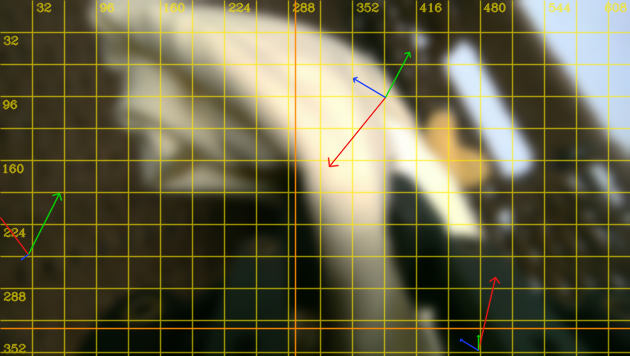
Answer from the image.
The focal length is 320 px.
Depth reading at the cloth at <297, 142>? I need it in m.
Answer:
about 0.072 m
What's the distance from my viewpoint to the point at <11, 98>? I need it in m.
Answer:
about 0.176 m
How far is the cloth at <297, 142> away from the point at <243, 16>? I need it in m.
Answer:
about 0.048 m
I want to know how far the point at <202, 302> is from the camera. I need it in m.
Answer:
about 0.067 m
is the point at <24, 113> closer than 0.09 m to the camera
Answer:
no
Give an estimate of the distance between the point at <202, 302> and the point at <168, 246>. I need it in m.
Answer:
about 0.118 m
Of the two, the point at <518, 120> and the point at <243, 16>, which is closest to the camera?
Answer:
the point at <243, 16>
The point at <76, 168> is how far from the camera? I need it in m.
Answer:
about 0.173 m
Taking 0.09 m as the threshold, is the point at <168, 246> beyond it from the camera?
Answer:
yes
